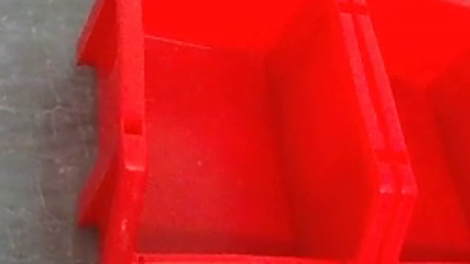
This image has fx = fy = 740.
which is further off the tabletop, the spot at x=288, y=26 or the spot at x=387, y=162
the spot at x=387, y=162
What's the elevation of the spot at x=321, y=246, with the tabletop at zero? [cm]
roughly 2.5 cm
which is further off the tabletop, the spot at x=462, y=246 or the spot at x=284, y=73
the spot at x=284, y=73
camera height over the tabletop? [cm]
roughly 30.3 cm
